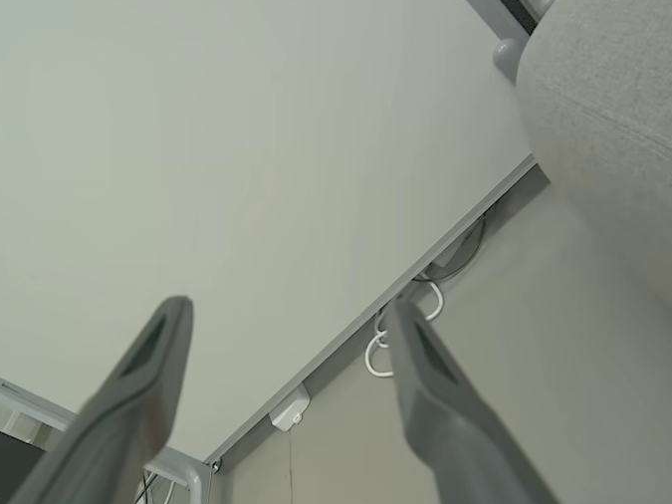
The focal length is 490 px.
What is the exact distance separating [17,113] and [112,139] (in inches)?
5.00

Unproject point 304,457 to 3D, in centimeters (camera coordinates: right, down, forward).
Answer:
(-6.1, 38.9, 89.2)

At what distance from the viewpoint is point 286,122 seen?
0.701 m

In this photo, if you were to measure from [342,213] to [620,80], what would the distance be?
506mm

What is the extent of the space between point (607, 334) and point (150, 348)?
0.636 meters

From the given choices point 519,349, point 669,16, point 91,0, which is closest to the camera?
point 669,16

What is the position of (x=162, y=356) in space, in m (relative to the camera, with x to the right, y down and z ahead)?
(-0.031, 0.018, 0.083)

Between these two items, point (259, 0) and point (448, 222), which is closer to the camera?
point (259, 0)

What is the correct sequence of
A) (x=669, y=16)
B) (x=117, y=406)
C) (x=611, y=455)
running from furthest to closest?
(x=611, y=455)
(x=669, y=16)
(x=117, y=406)

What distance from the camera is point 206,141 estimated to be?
0.696 meters

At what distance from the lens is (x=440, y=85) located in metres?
0.714

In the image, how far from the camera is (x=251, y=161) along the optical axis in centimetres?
71.9

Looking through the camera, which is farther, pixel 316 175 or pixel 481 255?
pixel 481 255

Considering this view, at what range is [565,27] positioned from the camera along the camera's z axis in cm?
38.0

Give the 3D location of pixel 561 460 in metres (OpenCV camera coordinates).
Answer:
(0.255, 0.236, 0.551)

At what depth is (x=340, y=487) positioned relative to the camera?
77.6 cm

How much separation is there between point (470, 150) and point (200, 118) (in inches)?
15.87

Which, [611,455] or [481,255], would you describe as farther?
[481,255]

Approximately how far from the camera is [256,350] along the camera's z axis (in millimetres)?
886

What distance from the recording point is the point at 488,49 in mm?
702

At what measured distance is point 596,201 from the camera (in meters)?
0.358

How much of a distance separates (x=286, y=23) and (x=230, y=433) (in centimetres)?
77.3

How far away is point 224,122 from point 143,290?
0.316 metres
